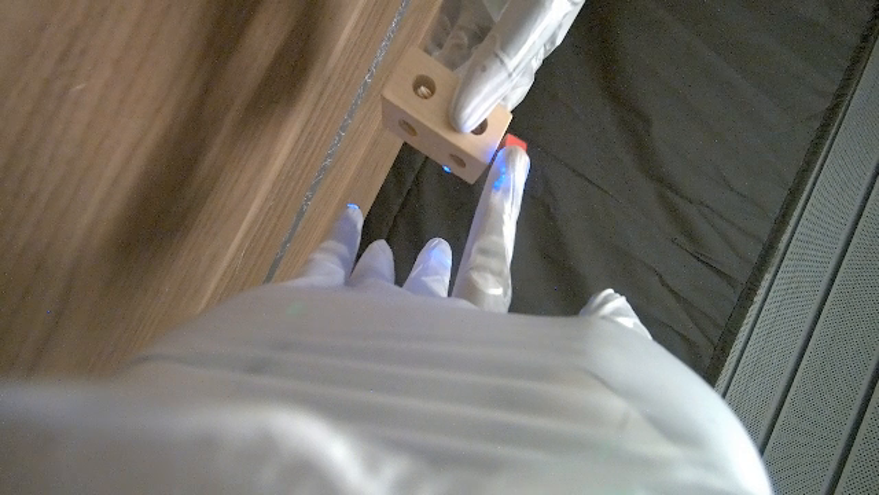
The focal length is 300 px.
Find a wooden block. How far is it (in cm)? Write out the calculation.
Position in the image: (459, 146)
Edges: (389, 78), (495, 152)
Size in the image = sqrt((495 - 389)^2 + (152 - 78)^2) = 129 px
Real size: about 5.9 cm
Depth = focal length * real size / size in the image = 300 * 5.9 / 129 = 13.7 cm
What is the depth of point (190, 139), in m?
0.187
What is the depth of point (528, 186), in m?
0.638
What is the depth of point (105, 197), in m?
0.158
